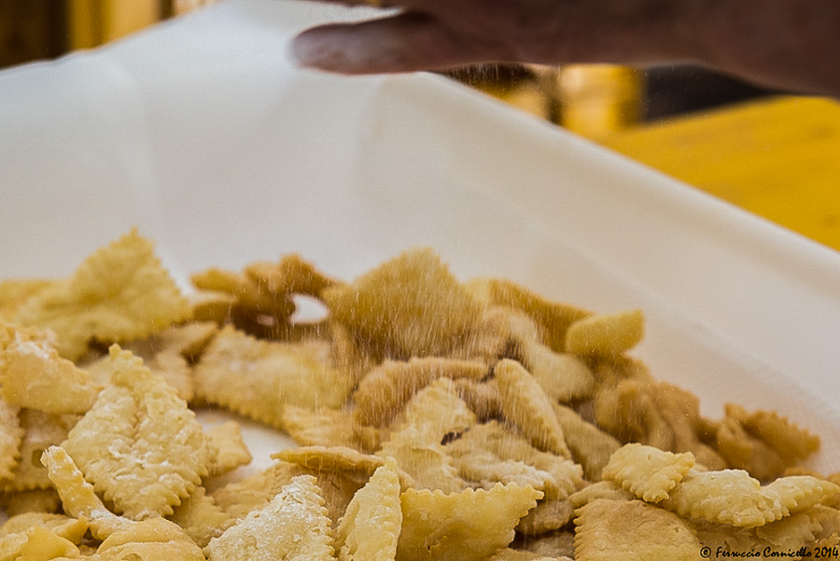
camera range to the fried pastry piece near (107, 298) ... 43.7 cm.
